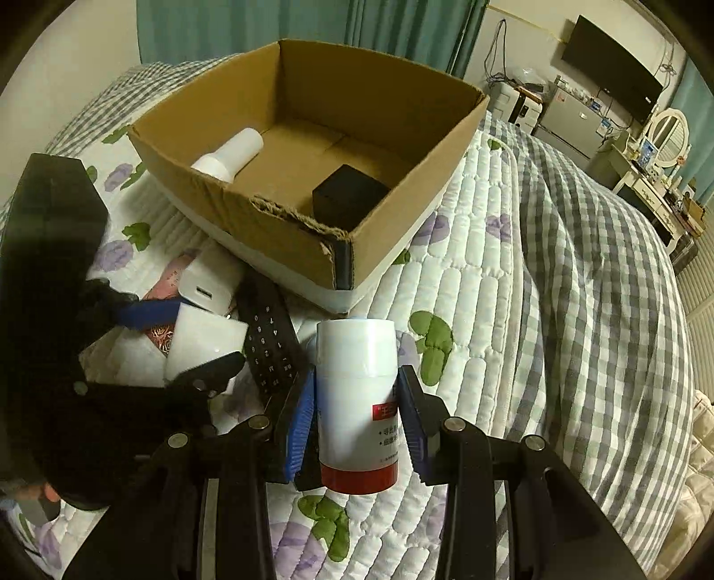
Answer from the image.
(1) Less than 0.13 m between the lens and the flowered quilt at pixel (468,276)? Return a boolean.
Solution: false
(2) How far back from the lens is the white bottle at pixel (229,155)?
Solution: about 20.9 cm
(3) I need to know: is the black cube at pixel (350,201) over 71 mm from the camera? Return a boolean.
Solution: true
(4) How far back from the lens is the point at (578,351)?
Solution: about 13.7 cm
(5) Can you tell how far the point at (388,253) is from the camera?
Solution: about 15.7 cm
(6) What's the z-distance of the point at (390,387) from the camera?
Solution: about 9.1 cm
